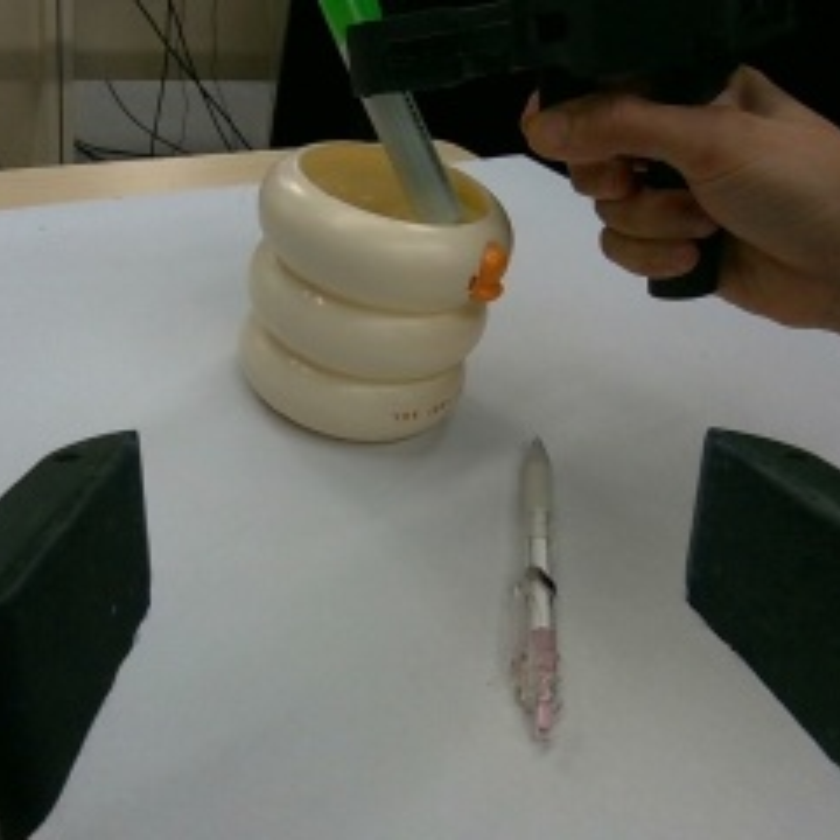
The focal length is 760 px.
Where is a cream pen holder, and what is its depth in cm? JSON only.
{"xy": [372, 285], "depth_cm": 27.1}
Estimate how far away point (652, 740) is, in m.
0.238
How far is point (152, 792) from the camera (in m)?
0.194
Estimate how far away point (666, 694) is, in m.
0.254
